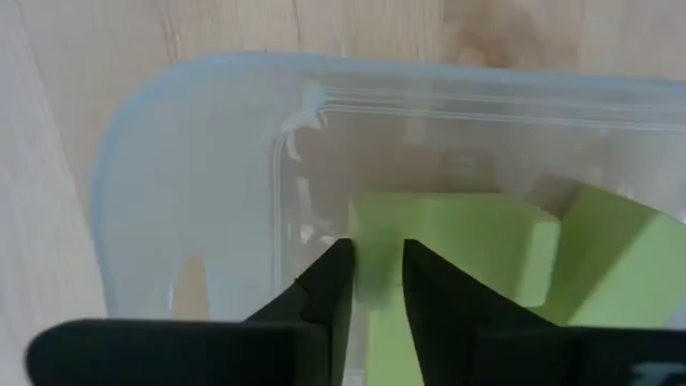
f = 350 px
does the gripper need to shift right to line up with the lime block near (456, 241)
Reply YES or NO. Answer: YES
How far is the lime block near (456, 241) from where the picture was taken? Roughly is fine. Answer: 0.12 metres
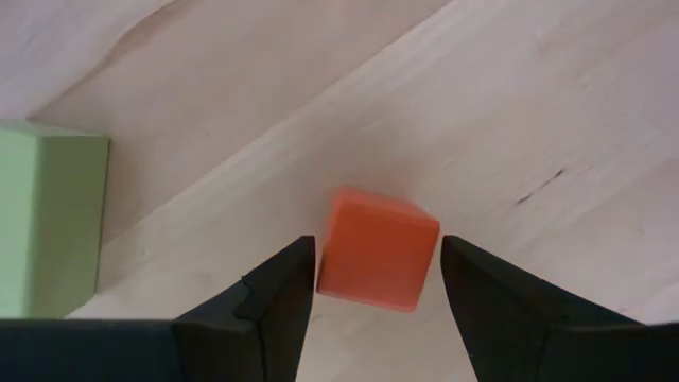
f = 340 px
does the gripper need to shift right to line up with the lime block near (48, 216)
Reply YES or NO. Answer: NO
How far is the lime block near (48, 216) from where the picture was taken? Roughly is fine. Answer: 0.10 metres
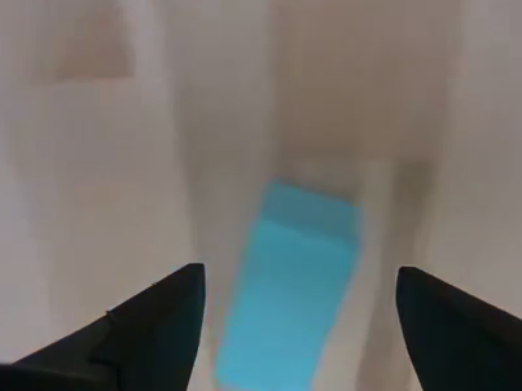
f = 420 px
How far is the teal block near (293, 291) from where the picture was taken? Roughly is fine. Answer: 0.13 metres
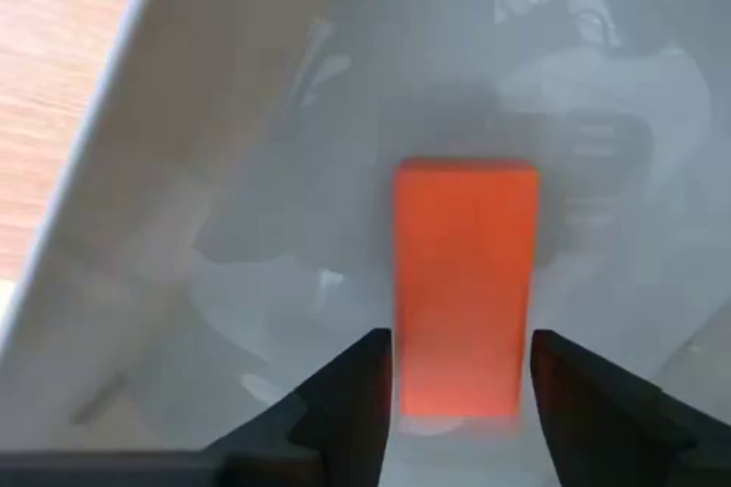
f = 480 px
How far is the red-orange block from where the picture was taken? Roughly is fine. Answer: 0.10 metres
